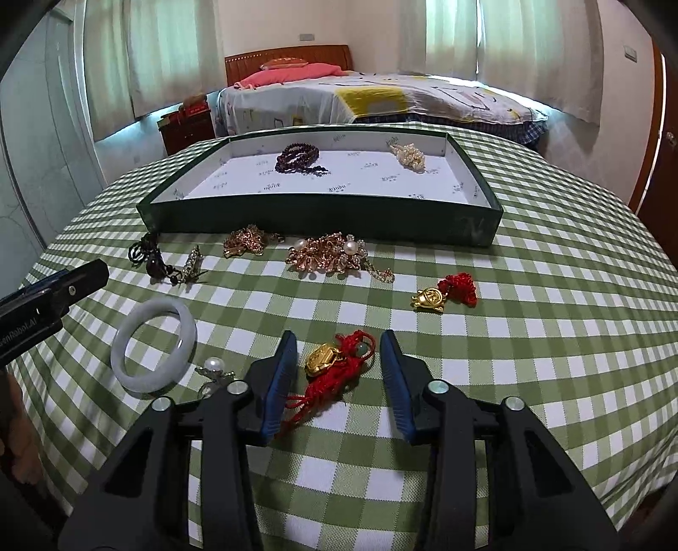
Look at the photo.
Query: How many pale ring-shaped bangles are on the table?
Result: There is one pale bangle on the table.
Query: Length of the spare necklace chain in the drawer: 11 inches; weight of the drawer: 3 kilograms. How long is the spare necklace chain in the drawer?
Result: The spare necklace chain is 11 inches long.
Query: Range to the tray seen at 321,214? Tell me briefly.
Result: The distance between the lens and the tray seen at 321,214 is 7.1 inches.
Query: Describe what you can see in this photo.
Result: A black gripper with blue pads reaches over a table covered in a green and white checked cloth, where several pieces of jewelry are laid out near a shallow box with a dark green rim. A pale ring-shaped bangle lies on the left, and small gold pieces with red cord are in the middle and on the right. Behind the table are a bed with red pillows and windows with light curtains.
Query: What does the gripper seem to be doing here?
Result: It seems to be picking up pieces of jewelry from the table, probably to put them in the shallow box.
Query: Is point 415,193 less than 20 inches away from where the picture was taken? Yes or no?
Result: yes
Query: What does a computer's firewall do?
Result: A firewall monitors network traffic and blocks connections that its rules don't allow.
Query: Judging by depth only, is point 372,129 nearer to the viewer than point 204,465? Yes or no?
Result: no
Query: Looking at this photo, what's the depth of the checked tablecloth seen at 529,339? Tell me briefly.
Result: The camera is separated from the checked tablecloth seen at 529,339 by 4.7 inches.
